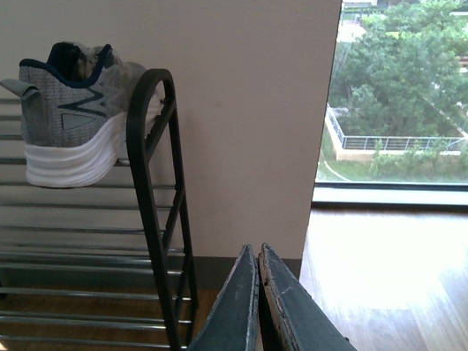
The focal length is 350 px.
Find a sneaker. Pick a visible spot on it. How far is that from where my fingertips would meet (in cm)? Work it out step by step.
Where the fingertips would meet: pixel (256, 255), depth ≈ 10.0 cm
Sneaker: pixel (74, 95), depth ≈ 28.8 cm
Forward = object depth − fingertip depth = 28.8 − 10.0 = 18.8 cm
Right of the fingertips ≈ -13.5 cm
Down from the fingertips ≈ -8.8 cm
Total distance = √(forward² + right² + down²) = √(18.8² + (-13.5)² + (-8.8)²) = 24.8 cm
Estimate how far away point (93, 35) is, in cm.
46.3
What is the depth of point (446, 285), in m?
0.862
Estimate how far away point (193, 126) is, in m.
0.535
